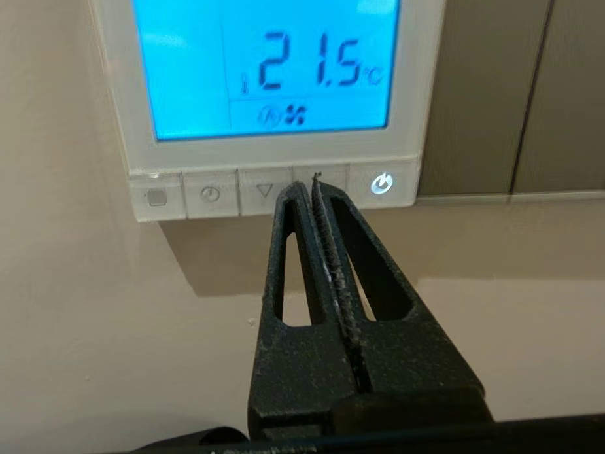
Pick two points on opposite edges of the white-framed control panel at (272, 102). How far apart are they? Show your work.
Real span ≈ 8.2 cm
Edge pixels: (113, 102), (430, 102)
Span in the image = 430 - 113 = 317 px
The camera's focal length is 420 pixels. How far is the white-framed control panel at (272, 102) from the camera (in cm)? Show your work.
Depth = focal length * real span / span in the image = 420 * 8.2 / 317 = 10.9 cm
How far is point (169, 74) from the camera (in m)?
0.10
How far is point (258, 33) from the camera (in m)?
0.10
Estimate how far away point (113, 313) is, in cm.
16.5
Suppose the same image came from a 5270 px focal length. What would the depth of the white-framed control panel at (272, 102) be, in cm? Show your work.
Depth = focal length * real span / span in the image = 5270 * 8.2 / 317 = 136.3 cm
